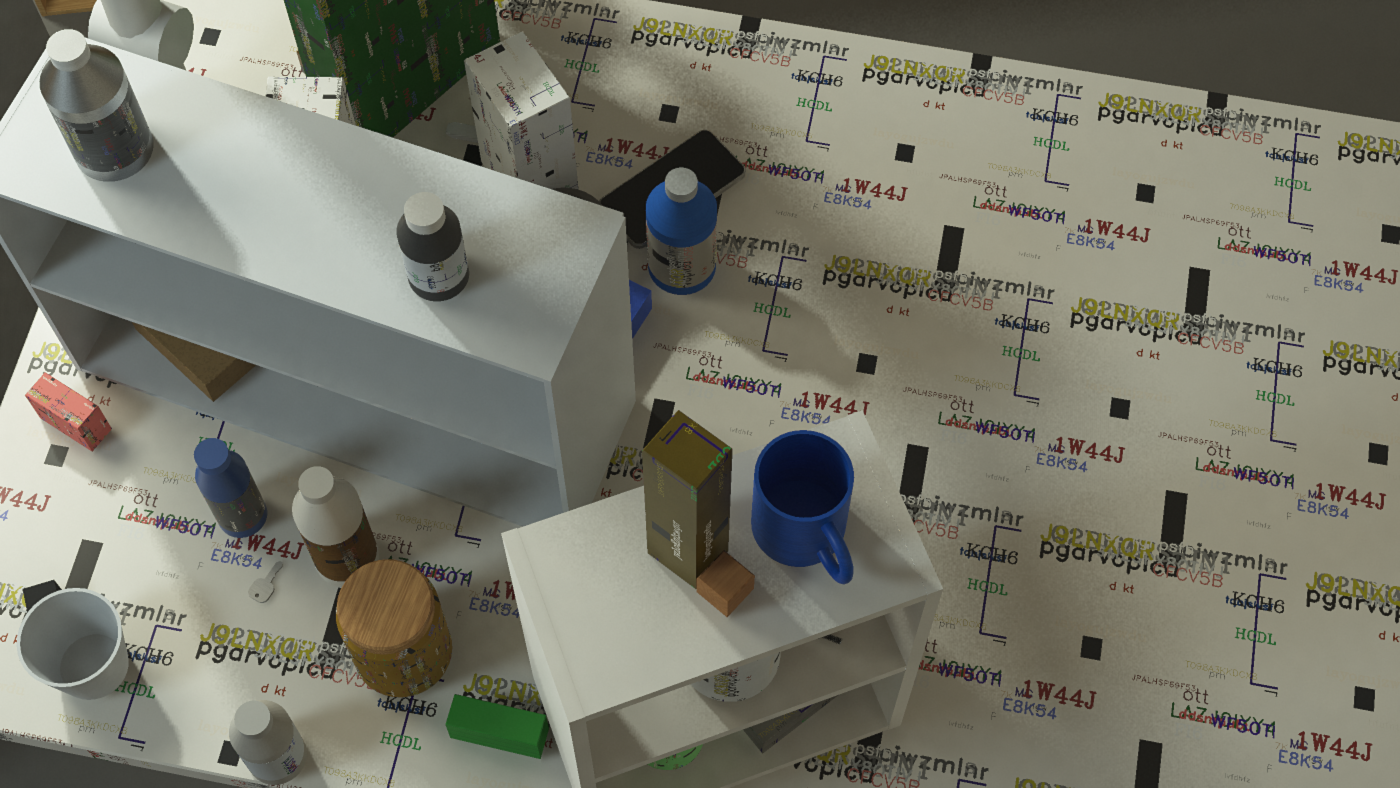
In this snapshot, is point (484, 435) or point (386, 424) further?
point (386, 424)

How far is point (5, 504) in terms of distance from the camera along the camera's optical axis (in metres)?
1.922

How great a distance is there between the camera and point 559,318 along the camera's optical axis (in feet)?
5.323

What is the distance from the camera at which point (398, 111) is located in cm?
207.6

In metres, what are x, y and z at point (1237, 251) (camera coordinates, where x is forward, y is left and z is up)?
(2.046, -0.537, 0.142)

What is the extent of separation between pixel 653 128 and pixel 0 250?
880 millimetres

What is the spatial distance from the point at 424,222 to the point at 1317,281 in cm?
95.5

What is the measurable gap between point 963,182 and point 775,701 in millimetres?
662

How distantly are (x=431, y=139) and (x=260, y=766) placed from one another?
2.245 feet

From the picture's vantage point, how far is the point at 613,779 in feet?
5.893

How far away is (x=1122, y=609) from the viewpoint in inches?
74.01

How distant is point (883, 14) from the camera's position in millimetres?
2910

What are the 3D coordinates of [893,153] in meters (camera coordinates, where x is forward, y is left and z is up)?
(2.095, -0.198, 0.246)

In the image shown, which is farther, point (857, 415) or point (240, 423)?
point (240, 423)

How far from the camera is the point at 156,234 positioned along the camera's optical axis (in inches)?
65.16

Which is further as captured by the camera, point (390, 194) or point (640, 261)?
point (640, 261)

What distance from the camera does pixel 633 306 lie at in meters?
1.975
